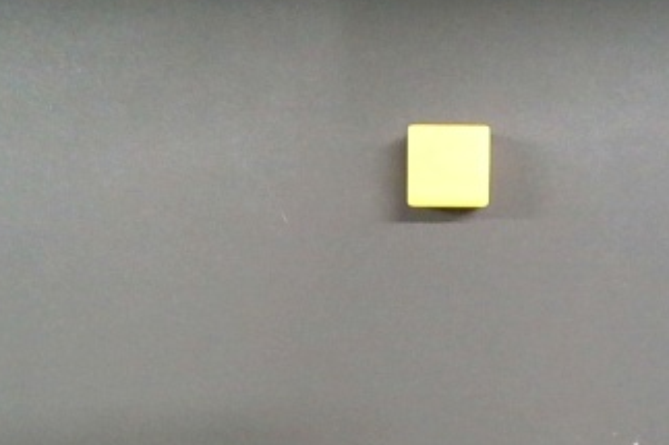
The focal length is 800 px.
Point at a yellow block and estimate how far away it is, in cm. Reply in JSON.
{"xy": [446, 152], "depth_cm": 48.9}
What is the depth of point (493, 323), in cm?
55.8
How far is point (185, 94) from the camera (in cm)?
53.9
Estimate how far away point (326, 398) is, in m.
0.571
